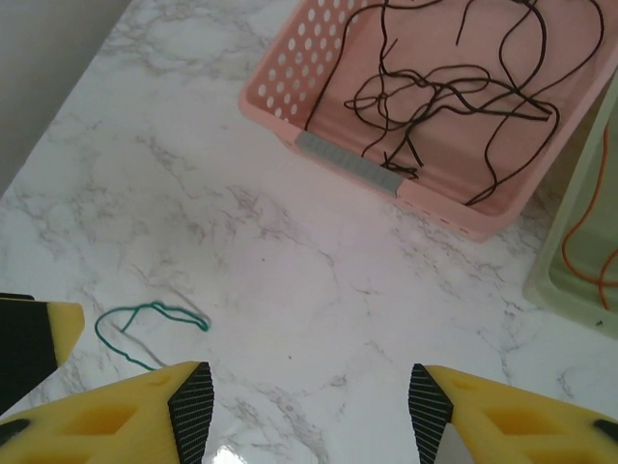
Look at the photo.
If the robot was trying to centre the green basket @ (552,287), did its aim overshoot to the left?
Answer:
Yes
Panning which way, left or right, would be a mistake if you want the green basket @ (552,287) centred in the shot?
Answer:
Left
